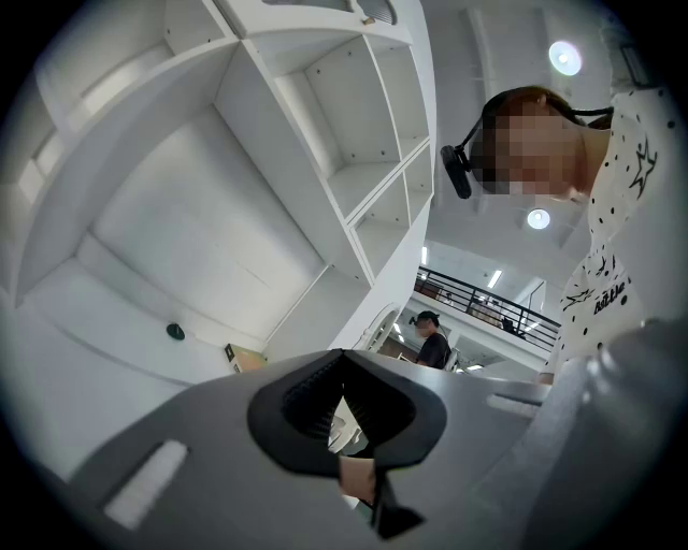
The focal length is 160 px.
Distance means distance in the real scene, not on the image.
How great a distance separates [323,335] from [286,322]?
187 millimetres

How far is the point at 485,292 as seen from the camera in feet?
10.988

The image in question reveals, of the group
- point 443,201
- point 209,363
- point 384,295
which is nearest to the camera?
point 209,363

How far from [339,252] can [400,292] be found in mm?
1413

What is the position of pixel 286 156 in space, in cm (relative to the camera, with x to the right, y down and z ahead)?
(-11.1, -22.3, 26.7)

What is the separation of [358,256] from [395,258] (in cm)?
24.7

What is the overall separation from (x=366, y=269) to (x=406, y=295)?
1.732 meters

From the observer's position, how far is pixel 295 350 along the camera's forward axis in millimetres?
541

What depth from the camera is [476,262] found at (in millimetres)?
3945

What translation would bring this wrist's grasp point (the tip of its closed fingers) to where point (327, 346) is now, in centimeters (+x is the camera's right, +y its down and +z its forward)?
(-6.3, 20.1, 40.0)

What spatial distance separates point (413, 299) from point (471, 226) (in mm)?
2681

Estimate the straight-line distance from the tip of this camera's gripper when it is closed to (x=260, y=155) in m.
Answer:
0.438

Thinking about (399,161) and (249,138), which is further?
(399,161)

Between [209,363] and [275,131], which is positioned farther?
[209,363]

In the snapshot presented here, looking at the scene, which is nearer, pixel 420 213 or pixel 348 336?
pixel 420 213

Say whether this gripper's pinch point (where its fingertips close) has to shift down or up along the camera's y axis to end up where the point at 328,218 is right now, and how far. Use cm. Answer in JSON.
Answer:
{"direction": "up", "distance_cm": 17.6}

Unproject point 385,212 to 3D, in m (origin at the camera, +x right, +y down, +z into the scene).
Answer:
(0.181, -0.255, 0.670)

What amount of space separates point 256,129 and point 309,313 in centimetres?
59.0

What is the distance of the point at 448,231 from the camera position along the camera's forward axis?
428.0 cm

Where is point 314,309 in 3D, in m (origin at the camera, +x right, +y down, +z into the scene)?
(-0.114, 0.154, 0.613)

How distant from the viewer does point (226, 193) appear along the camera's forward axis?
35.0 centimetres

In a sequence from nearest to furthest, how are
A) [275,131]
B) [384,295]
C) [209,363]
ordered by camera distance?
[275,131], [209,363], [384,295]

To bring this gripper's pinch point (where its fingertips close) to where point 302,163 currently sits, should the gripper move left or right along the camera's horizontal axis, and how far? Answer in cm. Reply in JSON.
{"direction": "left", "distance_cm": 8.3}

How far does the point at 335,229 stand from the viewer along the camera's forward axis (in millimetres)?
392

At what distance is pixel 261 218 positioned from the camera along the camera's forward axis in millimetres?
450

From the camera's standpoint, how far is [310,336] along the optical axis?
1.817 feet

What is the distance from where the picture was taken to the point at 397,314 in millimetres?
1780
